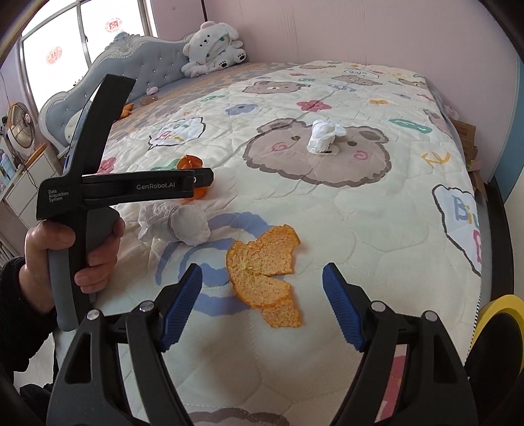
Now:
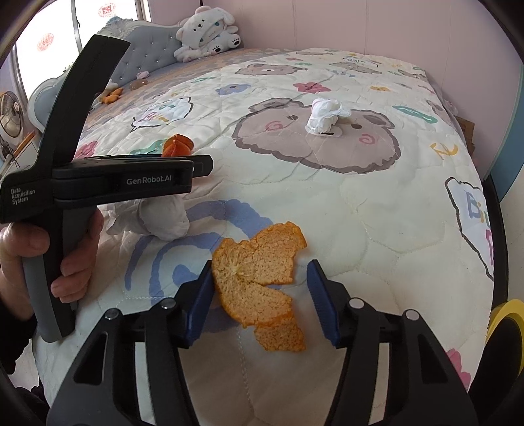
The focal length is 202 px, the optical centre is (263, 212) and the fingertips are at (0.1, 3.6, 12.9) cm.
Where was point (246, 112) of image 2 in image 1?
[255, 133]
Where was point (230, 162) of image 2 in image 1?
[242, 180]
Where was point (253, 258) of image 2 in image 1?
[259, 255]
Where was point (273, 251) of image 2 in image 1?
[275, 248]
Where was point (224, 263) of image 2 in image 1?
[236, 261]
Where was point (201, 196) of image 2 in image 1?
[219, 209]
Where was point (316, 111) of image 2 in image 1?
[315, 134]
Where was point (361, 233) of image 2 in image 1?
[350, 235]
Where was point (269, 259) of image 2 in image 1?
[273, 255]
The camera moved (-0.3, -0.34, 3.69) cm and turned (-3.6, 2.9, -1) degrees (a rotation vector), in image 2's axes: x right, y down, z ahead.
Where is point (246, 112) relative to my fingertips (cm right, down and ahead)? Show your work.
Match in image 1: (255, 133)
Lens distortion: small
With the camera's turn undone = (255, 133) rotated by (3.6, -2.9, 1) degrees = (246, 117)
Shift in y = 117 - 112 = 5 px, too small to triangulate
Depth ≈ 28.5 cm
Right of the camera ≈ -2.6 cm
Down from the camera ≈ -15.6 cm
Offset = (right, down, depth) - fingertips = (-2.6, -15.6, 28.5) - (0.1, 3.6, 12.9) = (-2.7, -19.2, 15.6) cm
If I closed now, would that point be between the fingertips? no
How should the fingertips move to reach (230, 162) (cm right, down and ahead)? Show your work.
Match in image 1: (242, 180)
Lens distortion: small
With the camera's turn undone = (242, 180) rotated by (3.6, -2.9, 1) degrees = (232, 166)
Shift in y = 166 - 162 = 4 px, too small to triangulate
Depth ≈ 20.6 cm
Right of the camera ≈ -3.5 cm
Down from the camera ≈ -5.3 cm
Offset = (right, down, depth) - fingertips = (-3.5, -5.3, 20.6) - (0.1, 3.6, 12.9) = (-3.6, -8.9, 7.7) cm
If I closed now, would that point be between the fingertips? no
